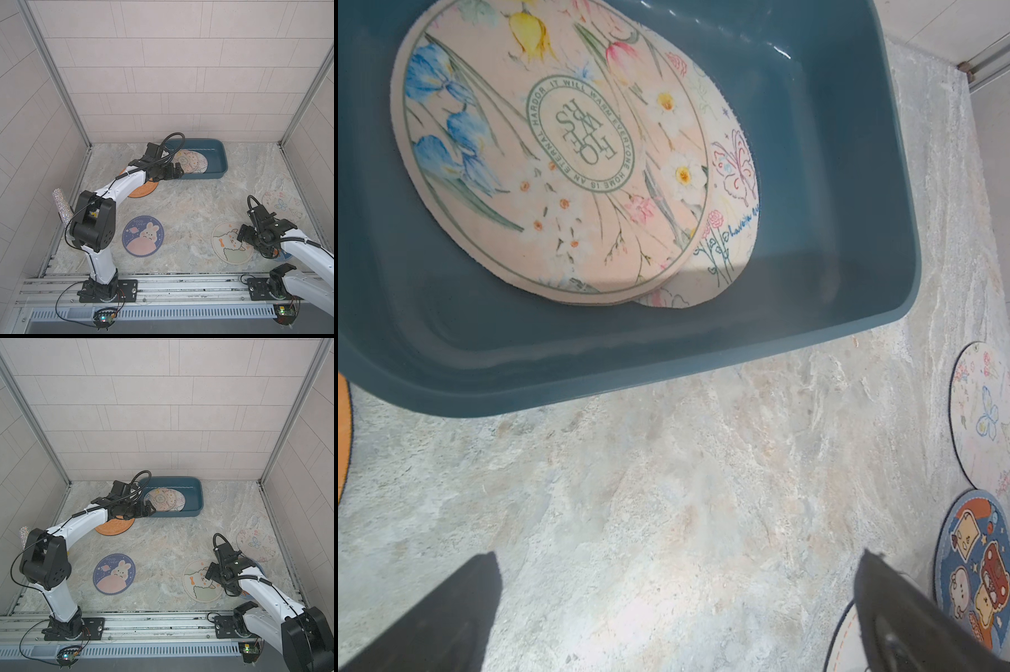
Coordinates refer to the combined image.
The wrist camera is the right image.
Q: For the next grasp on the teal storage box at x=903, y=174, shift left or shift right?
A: Going by the photo, right.
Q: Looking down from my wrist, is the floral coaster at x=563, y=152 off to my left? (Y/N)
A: Y
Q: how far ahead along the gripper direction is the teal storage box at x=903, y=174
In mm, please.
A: Around 232 mm to go.
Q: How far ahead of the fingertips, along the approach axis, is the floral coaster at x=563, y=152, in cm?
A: Approximately 16.6 cm.
